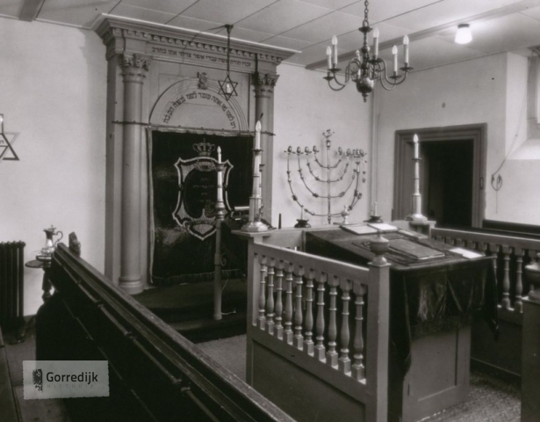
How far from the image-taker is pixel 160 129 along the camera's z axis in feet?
17.9

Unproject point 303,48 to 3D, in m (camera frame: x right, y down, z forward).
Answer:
(0.41, -2.01, 6.01)

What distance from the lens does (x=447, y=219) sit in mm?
7770

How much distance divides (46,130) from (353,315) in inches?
150

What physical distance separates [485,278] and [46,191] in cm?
425

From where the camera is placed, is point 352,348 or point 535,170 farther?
point 535,170

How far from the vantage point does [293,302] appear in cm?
355

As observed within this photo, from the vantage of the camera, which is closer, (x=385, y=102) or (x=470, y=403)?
(x=470, y=403)

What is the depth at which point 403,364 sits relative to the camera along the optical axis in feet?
8.70

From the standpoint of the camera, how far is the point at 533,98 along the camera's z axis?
601cm

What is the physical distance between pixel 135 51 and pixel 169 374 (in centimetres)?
443

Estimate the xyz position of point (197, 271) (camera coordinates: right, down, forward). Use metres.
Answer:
(-0.85, 0.70, 5.68)

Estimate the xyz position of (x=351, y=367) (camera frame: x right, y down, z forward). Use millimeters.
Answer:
(434, 829, 2580)

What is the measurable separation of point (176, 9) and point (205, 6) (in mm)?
307

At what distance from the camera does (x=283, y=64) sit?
6.66 meters

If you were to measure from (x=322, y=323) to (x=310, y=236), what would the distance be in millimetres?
817

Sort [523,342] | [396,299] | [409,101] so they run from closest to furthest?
[523,342], [396,299], [409,101]

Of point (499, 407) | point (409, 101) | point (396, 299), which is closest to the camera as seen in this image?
point (396, 299)

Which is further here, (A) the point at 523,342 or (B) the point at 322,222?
(B) the point at 322,222

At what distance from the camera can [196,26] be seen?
5.23 m

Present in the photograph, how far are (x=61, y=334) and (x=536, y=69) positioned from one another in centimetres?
603

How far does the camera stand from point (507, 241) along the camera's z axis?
145 inches

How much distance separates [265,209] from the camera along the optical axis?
20.2 ft
